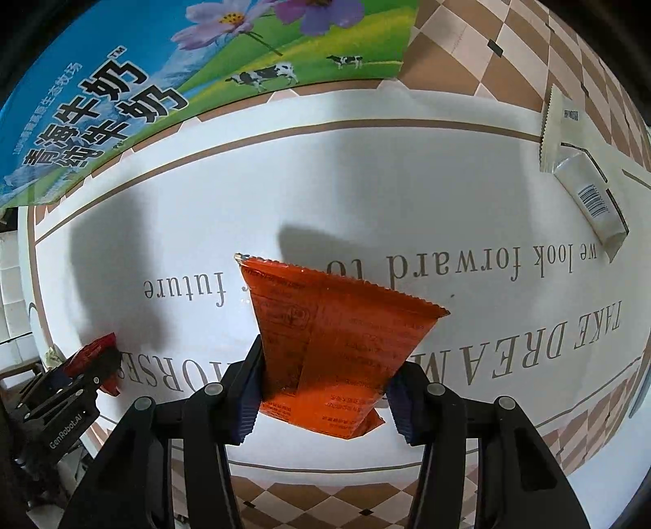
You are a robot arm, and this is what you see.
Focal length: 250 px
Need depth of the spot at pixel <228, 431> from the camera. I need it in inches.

2.3 in.

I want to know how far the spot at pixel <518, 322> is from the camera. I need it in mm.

113 mm.

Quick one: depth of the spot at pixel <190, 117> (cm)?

11.2 cm.

